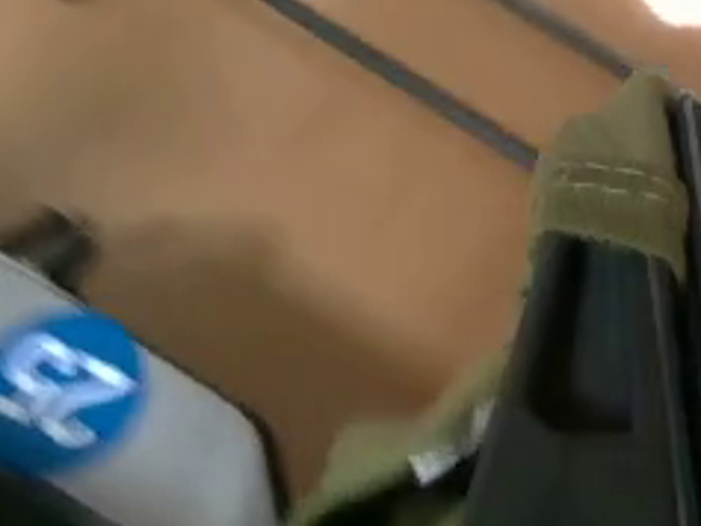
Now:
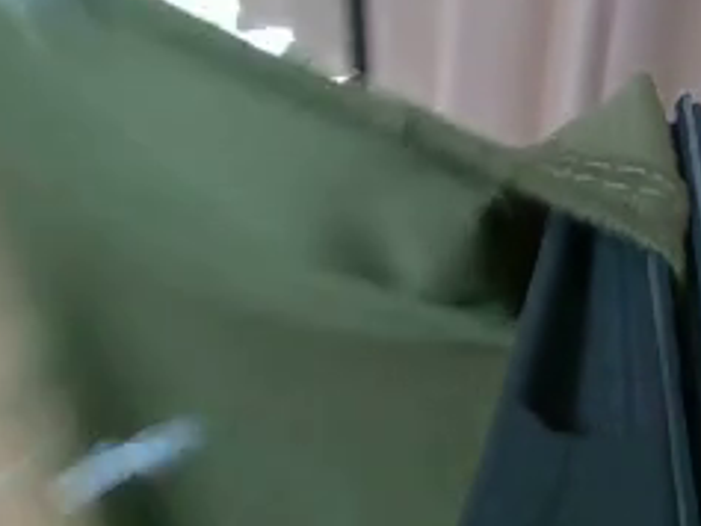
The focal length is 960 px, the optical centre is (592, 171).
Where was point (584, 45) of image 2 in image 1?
out of view
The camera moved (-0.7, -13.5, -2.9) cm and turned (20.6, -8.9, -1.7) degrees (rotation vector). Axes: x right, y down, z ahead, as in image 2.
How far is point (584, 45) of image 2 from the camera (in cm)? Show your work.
In image 1: out of view, so can't triangulate
Depth ~ 108.8 cm
